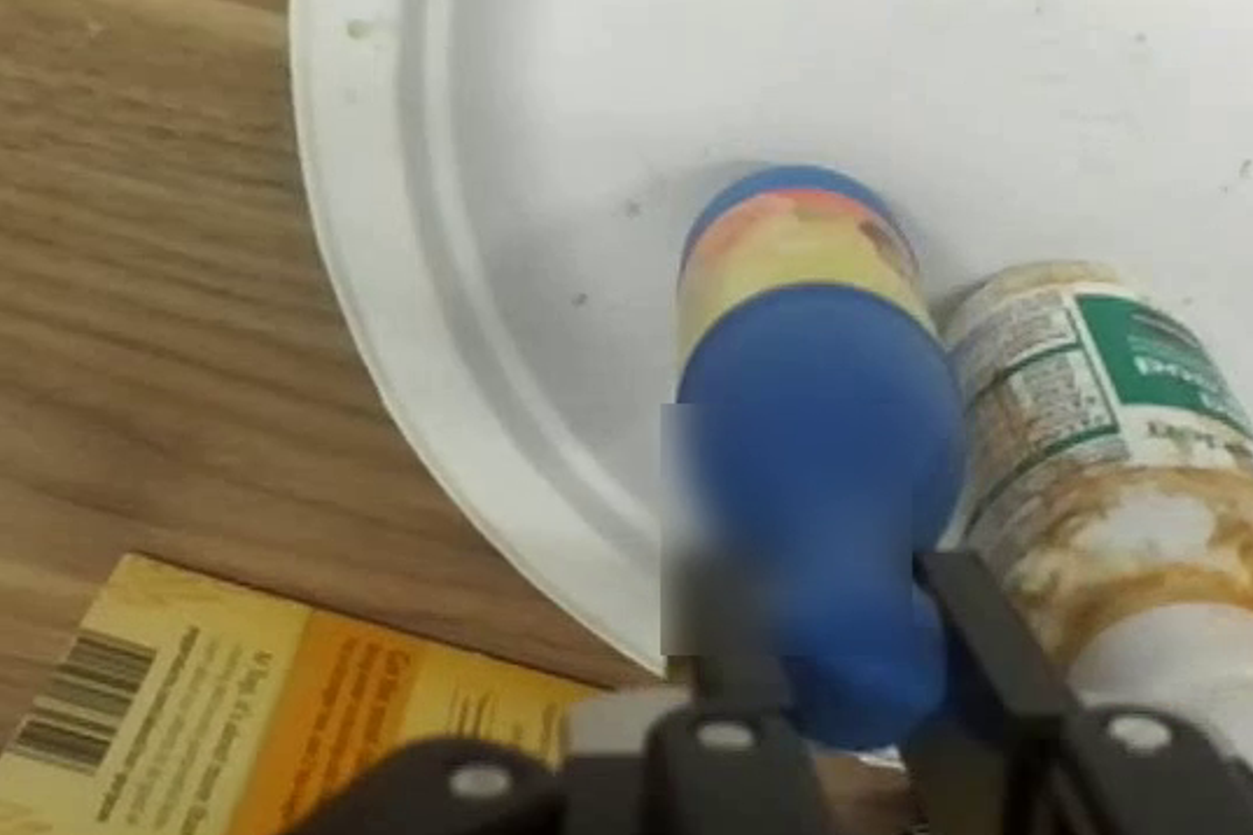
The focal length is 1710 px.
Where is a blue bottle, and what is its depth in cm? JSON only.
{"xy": [824, 414], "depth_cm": 18.2}
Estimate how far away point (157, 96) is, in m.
0.258
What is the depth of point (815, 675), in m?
0.155
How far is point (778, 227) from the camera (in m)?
0.220
